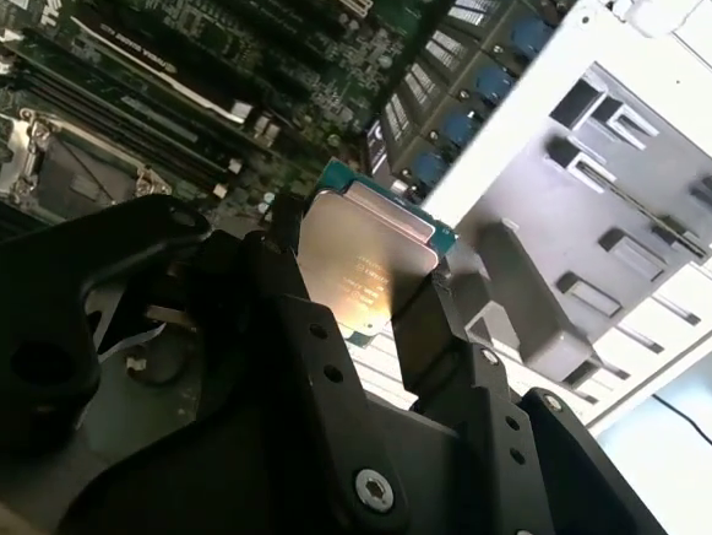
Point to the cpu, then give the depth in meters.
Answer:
(362,261), 0.143 meters

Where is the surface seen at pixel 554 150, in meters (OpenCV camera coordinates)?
(0.141, -0.083, 0.347)

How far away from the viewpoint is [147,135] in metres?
0.32

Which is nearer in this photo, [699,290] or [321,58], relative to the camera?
[321,58]

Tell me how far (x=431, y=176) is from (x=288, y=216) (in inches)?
3.66

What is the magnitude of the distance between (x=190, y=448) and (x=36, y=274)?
3.6cm

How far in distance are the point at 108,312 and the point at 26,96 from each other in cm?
29.2

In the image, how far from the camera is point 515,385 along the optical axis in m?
0.47

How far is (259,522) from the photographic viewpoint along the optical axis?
0.06m

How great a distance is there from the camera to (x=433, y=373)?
0.414 feet

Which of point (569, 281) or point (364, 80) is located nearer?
point (364, 80)

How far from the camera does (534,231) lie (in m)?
0.38

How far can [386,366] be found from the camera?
0.46 m

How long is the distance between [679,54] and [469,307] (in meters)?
0.22

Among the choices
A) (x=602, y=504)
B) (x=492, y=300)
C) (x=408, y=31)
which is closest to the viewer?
(x=602, y=504)

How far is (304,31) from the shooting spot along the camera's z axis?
0.29 m

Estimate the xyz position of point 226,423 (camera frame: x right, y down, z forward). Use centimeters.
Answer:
(-1.9, 2.3, 7.2)

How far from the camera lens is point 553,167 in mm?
354
